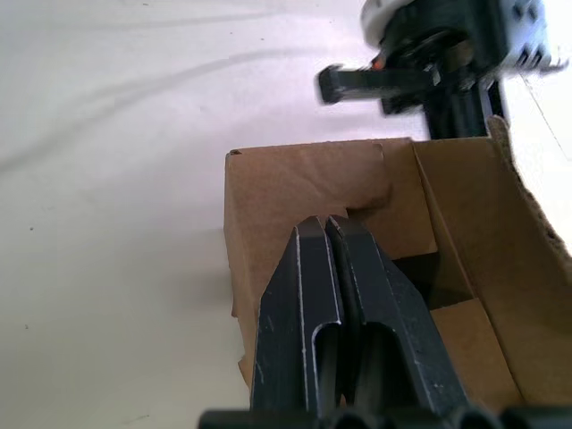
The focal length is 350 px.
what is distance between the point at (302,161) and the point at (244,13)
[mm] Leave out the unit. 132
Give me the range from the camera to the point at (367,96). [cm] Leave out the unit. 13.4
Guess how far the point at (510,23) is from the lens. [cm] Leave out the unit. 11.5
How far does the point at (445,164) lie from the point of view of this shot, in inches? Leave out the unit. 4.4
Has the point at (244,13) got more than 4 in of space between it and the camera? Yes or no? yes
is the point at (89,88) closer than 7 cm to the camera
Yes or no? no
